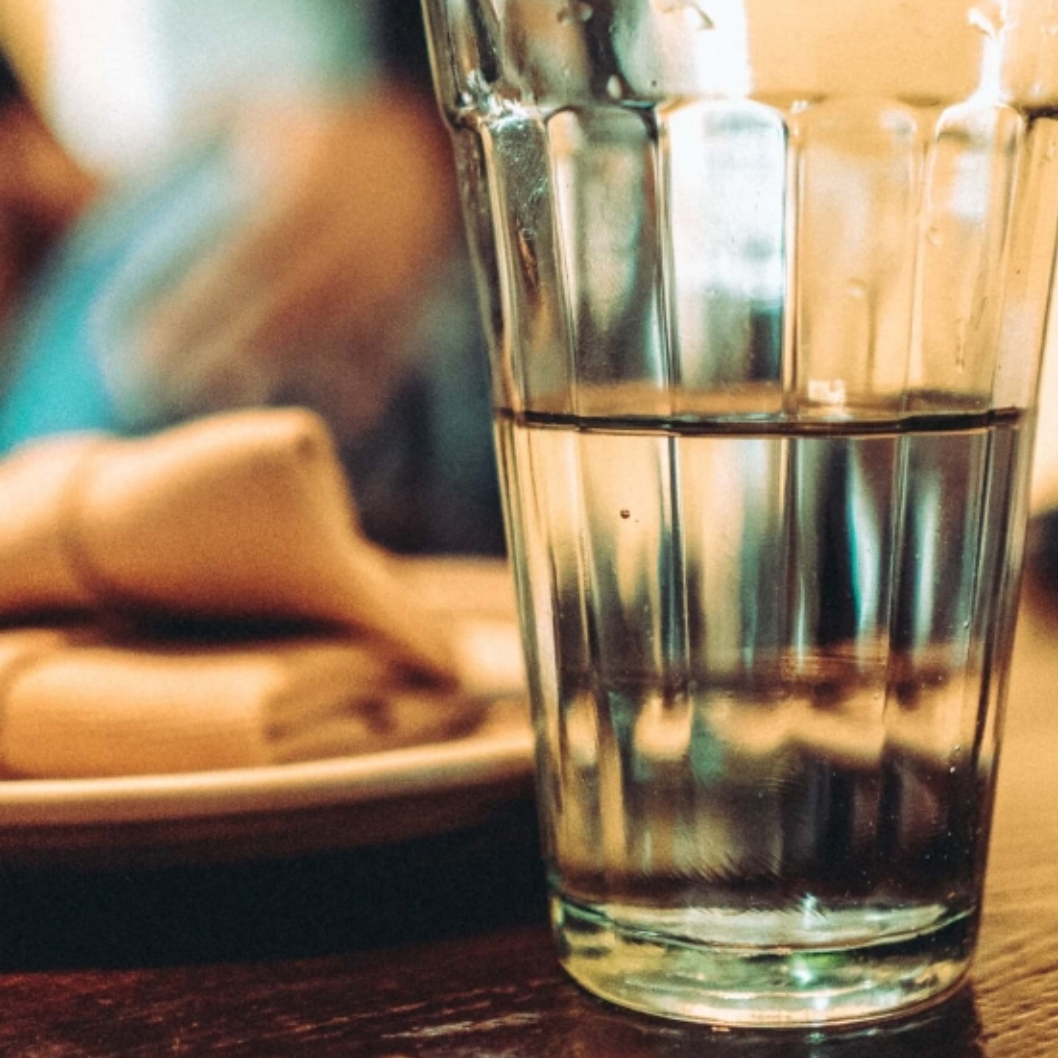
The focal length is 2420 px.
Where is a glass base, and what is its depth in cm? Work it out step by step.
Position in the image: (763, 962)
Endpoints: (559, 951), (966, 966)
Span in pixels = sqrt((966 - 559)**2 + (966 - 951)**2) = 407 px
Real span ~ 4.8 cm
Distance from the camera = focal length * real span / span in pixels = 2420 * 4.8 / 407 = 28.5 cm
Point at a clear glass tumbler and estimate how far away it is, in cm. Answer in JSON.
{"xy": [763, 386], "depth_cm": 28.7}
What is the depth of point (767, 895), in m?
0.283
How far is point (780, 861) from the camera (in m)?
0.284
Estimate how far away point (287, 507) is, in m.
0.347
